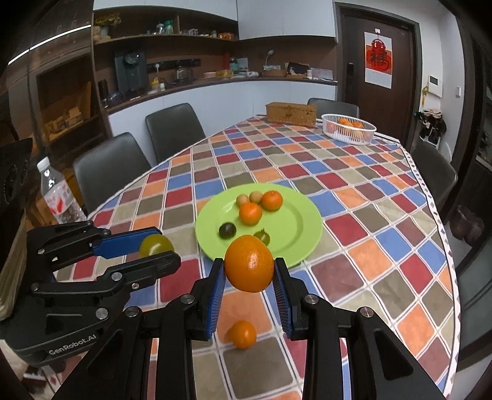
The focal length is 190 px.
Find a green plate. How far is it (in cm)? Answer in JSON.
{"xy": [294, 228], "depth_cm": 32.8}
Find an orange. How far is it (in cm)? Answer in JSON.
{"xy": [248, 260], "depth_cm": 10.7}
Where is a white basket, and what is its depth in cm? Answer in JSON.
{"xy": [337, 131], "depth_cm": 70.8}
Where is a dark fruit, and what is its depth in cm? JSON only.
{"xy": [228, 230], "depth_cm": 31.0}
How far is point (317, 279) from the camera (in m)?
0.253
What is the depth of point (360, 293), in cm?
22.4
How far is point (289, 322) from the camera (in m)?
0.068
